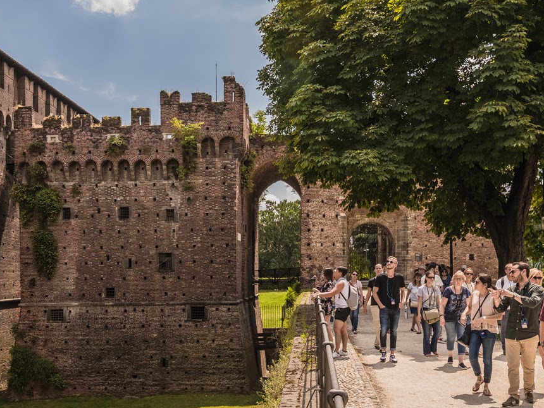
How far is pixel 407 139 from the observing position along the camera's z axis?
43.1ft

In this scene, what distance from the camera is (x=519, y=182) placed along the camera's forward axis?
1445cm

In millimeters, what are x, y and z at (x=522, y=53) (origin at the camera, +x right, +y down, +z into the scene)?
(5825, -3470, 11856)

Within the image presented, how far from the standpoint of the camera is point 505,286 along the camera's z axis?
26.3 feet

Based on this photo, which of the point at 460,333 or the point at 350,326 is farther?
the point at 350,326

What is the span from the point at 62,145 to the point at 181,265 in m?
8.37

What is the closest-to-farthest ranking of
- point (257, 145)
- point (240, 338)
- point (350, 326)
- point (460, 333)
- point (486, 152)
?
point (460, 333)
point (486, 152)
point (350, 326)
point (240, 338)
point (257, 145)

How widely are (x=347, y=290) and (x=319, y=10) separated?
817cm

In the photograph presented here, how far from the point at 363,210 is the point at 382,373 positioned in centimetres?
2233

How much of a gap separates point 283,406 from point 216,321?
16.5 m

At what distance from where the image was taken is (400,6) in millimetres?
13192

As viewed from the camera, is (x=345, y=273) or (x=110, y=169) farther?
(x=110, y=169)

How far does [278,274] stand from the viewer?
4450 cm

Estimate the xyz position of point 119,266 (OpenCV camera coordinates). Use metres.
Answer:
(-7.17, 3.00, 24.69)

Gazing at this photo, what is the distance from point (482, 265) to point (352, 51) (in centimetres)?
1843

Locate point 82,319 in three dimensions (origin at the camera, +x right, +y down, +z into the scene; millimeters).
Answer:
(-8820, 5432, 24439)

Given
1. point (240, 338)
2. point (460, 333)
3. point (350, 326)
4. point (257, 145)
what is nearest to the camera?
point (460, 333)

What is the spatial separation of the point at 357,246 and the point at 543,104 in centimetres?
4574

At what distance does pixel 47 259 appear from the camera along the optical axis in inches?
982

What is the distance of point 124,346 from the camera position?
24028mm

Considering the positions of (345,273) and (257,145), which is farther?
(257,145)

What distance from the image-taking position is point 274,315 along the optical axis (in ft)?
98.4

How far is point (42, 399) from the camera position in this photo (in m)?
23.7
